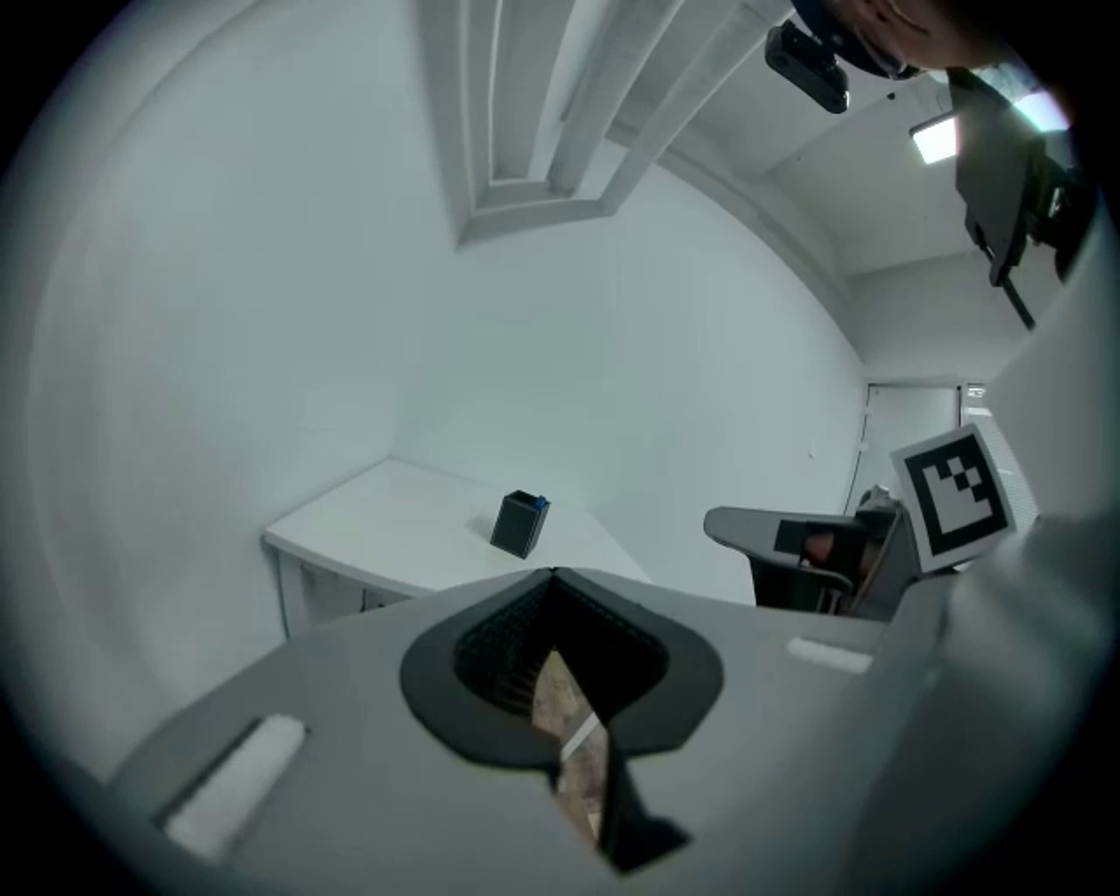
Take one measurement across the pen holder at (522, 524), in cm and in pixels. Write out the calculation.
Actual span ≈ 9.7 cm
Opposite edges: (497, 517), (539, 530)
Apparent span = √((539 - 497)² + (530 - 517)²) = 44 px
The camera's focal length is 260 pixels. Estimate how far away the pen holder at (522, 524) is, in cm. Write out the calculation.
Depth = focal length × actual span / apparent span = 260 × 9.7 / 44 = 57.3 cm
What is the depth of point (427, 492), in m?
0.71
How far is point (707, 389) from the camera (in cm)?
110.9
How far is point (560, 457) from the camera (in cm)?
99.5
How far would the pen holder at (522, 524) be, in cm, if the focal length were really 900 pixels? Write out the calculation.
Depth = focal length × actual span / apparent span = 900 × 9.7 / 44 = 198.4 cm
